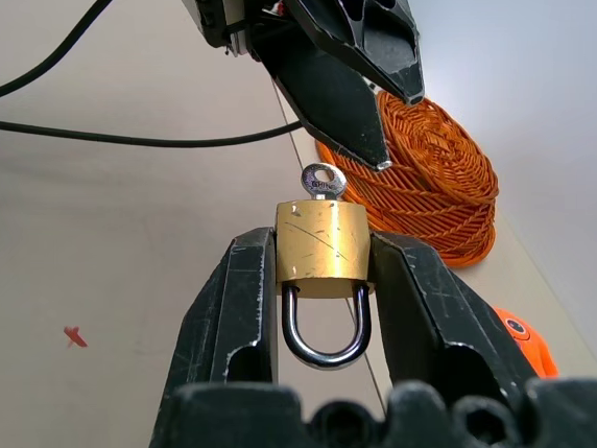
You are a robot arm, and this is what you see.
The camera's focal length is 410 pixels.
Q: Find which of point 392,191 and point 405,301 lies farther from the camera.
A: point 392,191
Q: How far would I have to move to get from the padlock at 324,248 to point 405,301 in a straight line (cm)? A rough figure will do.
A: 3
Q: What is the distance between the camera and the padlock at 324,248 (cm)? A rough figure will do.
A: 10
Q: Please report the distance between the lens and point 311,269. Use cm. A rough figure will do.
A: 9
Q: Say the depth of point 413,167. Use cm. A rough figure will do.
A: 45
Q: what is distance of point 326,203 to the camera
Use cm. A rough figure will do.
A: 11
